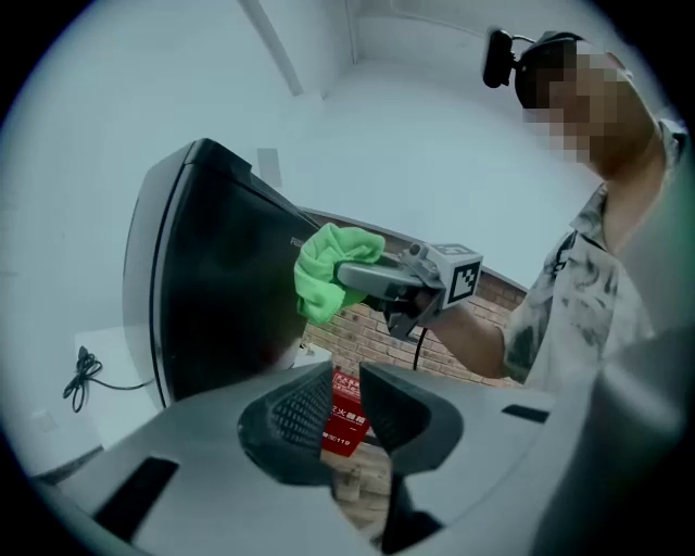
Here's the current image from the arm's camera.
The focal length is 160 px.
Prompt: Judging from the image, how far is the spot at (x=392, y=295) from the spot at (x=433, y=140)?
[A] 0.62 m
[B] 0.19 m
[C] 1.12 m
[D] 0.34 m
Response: C

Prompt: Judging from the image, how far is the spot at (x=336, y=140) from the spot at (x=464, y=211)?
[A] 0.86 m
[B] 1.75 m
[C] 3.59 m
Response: A

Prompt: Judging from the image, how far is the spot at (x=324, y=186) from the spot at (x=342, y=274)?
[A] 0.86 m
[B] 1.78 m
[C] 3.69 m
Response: A

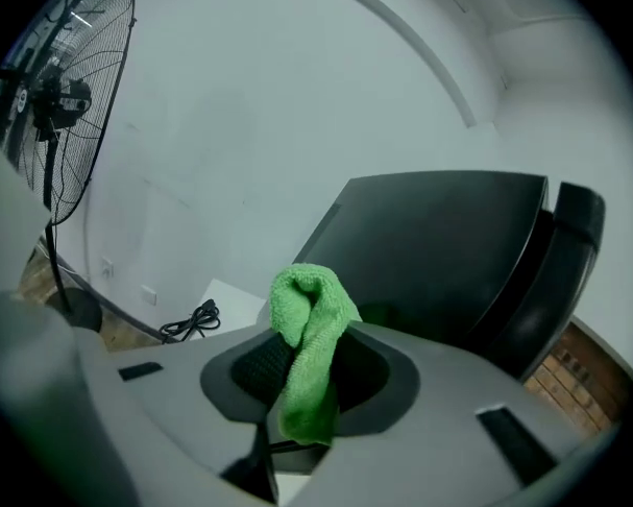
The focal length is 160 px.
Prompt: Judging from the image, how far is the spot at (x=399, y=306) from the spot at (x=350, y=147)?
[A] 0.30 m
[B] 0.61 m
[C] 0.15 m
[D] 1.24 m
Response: B

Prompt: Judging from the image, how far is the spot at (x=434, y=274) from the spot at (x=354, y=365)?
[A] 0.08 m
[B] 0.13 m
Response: A

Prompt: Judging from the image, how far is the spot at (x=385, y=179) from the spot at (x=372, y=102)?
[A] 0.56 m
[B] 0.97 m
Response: A

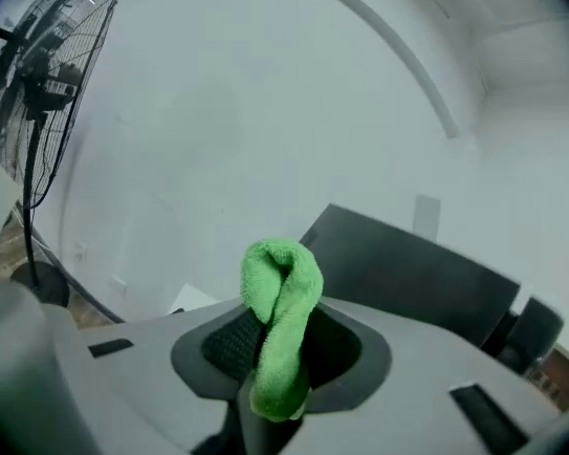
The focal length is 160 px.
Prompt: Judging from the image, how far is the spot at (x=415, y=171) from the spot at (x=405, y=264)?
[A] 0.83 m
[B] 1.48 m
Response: A

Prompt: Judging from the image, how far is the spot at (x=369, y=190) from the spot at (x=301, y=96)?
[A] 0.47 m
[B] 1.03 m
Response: A

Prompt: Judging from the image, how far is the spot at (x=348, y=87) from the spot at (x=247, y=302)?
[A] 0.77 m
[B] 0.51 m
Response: A

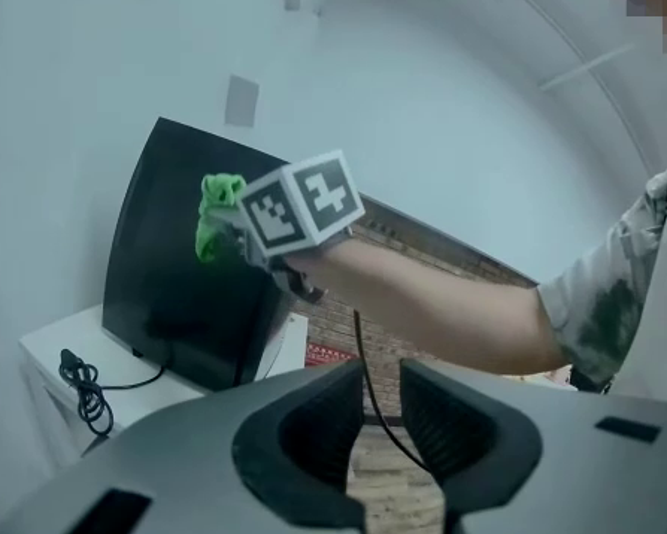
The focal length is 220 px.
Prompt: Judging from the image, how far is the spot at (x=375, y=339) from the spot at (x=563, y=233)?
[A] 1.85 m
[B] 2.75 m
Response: A

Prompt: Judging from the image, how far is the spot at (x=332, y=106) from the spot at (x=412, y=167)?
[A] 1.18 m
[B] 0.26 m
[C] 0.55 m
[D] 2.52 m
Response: C

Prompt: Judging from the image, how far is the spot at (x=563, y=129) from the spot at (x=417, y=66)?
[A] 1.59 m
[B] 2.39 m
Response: A

